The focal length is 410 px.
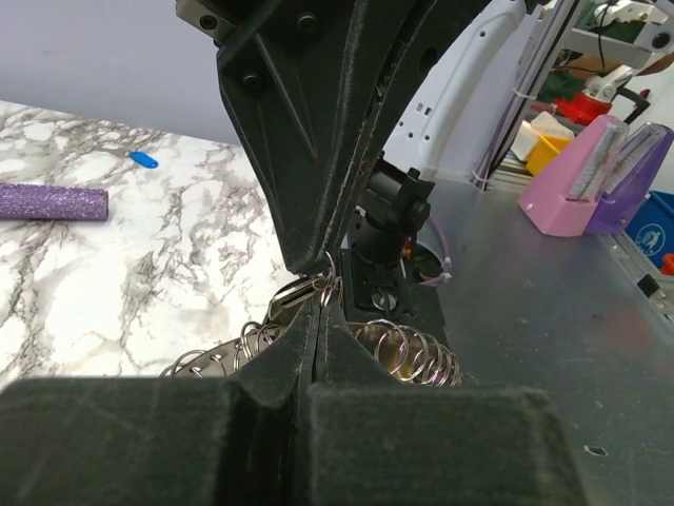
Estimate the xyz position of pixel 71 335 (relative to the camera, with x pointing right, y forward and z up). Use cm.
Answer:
(-25.3, 38.4, -7.3)

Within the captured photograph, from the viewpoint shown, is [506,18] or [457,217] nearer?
[506,18]

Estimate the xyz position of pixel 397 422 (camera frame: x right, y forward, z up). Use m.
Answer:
(0.004, 0.032, -0.013)

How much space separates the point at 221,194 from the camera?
601 mm

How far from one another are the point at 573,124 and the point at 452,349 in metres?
1.048

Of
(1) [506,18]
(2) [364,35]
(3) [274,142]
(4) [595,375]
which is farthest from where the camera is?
(4) [595,375]

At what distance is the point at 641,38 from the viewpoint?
669 millimetres

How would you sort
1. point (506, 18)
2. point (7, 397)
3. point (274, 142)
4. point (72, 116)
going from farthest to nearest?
point (72, 116) > point (506, 18) > point (274, 142) > point (7, 397)

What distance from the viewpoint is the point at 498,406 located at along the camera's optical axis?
0.033 m

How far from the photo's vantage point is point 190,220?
1.782 ft

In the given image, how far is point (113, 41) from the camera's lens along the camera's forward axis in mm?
641

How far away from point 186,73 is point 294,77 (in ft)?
2.086

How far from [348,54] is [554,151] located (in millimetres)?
882

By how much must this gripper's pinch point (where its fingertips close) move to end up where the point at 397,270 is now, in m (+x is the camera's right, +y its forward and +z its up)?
(0.084, 0.404, 0.002)

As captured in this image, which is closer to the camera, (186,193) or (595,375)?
(595,375)

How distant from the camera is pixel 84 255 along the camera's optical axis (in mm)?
457

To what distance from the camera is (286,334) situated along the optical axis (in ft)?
0.355

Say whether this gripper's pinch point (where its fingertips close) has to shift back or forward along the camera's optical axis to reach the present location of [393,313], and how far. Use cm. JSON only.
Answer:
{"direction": "forward", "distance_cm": 34.6}

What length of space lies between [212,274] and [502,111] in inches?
22.88

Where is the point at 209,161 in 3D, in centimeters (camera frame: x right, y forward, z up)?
(-20.9, 65.9, 15.4)

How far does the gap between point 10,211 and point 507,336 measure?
60.2 centimetres

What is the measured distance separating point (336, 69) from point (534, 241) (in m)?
0.669

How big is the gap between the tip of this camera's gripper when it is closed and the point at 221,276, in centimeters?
35.9

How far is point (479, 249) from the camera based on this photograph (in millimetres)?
652

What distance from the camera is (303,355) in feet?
0.307

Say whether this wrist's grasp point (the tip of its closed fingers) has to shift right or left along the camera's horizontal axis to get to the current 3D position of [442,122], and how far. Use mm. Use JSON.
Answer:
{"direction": "right", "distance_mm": 114}

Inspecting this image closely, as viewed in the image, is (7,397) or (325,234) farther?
(325,234)
